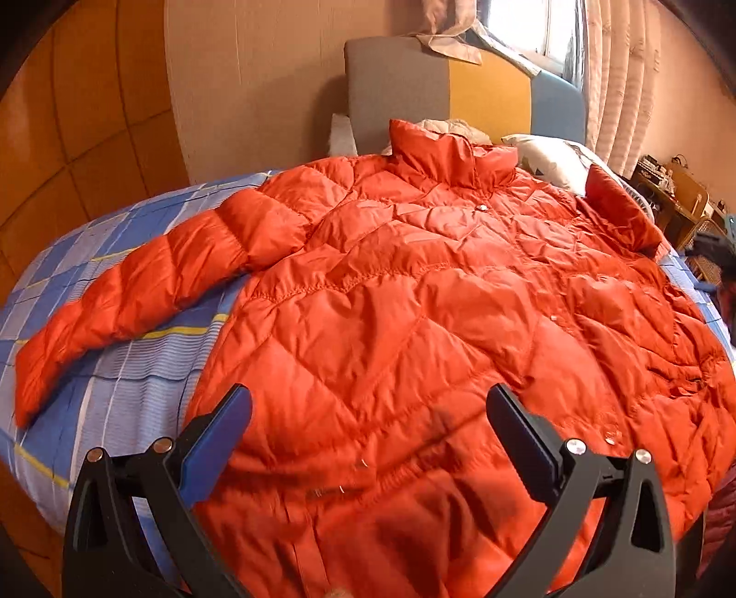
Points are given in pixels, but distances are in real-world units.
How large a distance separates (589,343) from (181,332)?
0.33 m

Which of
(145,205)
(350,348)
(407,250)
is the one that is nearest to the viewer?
(350,348)

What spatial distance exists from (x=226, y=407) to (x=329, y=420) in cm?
6.0

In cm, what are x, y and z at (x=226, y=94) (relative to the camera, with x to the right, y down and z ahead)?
(-69.1, -105.2, 97.5)

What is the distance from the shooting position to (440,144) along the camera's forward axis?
0.35 metres

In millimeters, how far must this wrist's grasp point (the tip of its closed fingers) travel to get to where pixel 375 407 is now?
19

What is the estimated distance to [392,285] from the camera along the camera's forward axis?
191 mm

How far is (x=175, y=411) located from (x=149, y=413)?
25mm

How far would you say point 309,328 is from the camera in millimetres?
175

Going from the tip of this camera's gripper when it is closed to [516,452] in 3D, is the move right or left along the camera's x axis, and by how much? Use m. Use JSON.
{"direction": "right", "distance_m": 0.052}

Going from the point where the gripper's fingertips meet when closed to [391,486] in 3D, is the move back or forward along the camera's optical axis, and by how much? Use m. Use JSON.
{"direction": "back", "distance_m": 0.022}

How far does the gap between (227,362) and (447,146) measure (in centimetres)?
38.6

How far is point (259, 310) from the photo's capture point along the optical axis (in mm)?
186

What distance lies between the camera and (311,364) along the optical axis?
0.517 ft

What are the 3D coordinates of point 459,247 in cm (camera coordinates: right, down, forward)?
(7.6, -5.0, 22.1)

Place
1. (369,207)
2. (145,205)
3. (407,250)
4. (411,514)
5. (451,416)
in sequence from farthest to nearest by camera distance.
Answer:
(145,205), (369,207), (407,250), (451,416), (411,514)

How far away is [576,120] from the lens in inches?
33.10

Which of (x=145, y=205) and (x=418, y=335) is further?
(x=145, y=205)

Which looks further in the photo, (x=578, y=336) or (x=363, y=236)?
(x=363, y=236)

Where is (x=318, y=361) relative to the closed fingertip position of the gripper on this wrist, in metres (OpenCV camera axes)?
(-0.027, -0.005, 0.029)

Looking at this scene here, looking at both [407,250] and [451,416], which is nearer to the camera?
[451,416]

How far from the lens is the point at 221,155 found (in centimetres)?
121.5

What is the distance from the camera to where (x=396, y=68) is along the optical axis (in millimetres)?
752

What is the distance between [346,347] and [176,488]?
12.4 centimetres

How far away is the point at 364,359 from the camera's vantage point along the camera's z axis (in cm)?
15.8

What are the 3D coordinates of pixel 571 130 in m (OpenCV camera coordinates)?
(0.954, -0.836, 0.873)

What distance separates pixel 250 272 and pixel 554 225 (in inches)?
13.95
